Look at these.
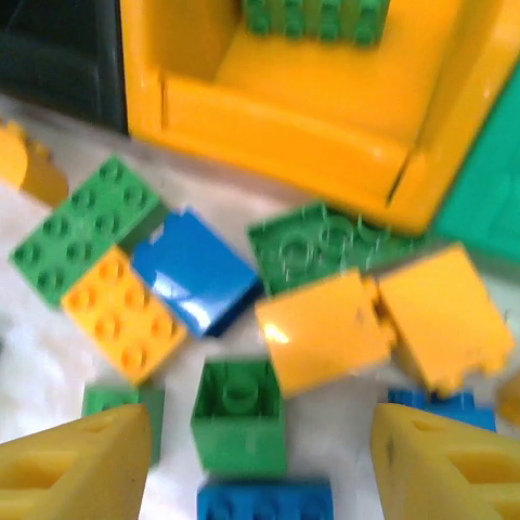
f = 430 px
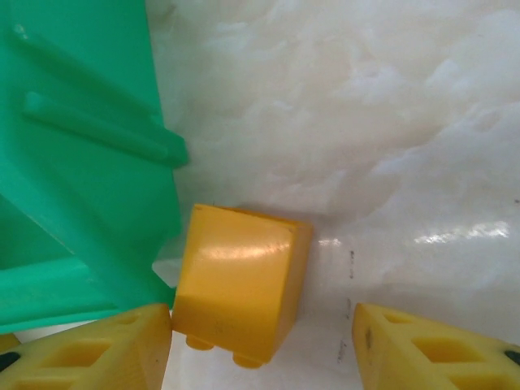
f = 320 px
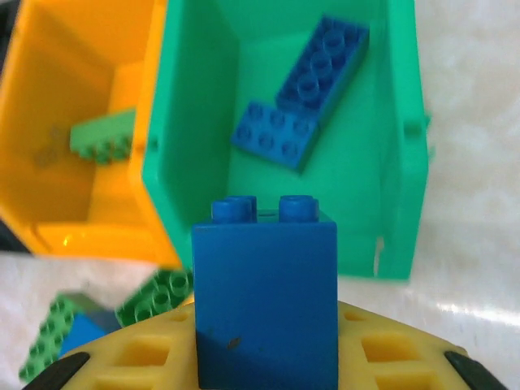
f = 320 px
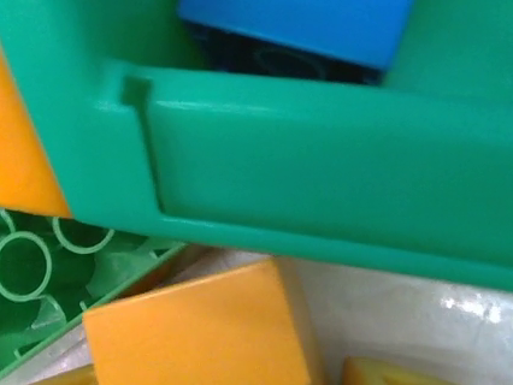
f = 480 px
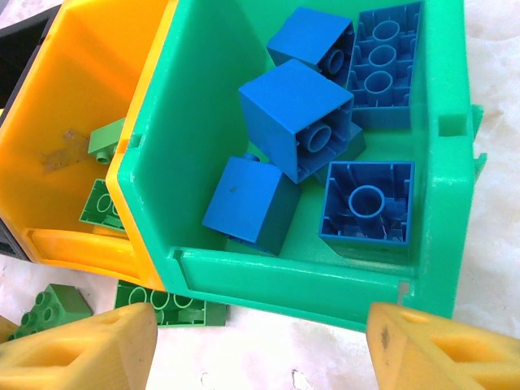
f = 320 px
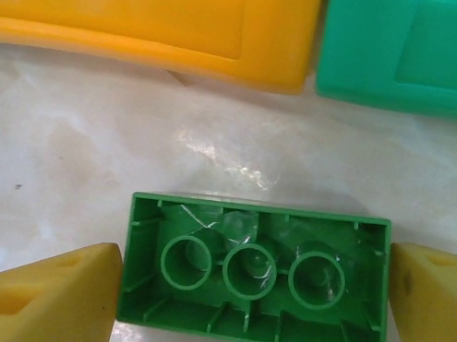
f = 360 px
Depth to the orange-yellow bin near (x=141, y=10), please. About 3.3 in from the camera.
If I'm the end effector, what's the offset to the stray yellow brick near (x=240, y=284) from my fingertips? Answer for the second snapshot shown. 0.2 in to the left, 0.5 in up and 0.0 in forward from the fingertips.
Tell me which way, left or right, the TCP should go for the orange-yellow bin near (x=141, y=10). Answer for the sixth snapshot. Easy: left.
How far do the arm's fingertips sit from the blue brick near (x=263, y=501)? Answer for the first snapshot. Looks like 2.8 in.
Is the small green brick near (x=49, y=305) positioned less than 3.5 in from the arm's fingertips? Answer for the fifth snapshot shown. no
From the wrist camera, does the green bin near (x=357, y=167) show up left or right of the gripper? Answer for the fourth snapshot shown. Right, that's it.
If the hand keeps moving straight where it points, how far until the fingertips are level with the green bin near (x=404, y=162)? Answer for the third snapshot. 1.6 in more.
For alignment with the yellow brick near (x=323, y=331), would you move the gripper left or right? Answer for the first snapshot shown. It's right for the yellow brick near (x=323, y=331).
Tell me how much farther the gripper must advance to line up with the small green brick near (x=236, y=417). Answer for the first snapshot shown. About 1.8 in, forward only.
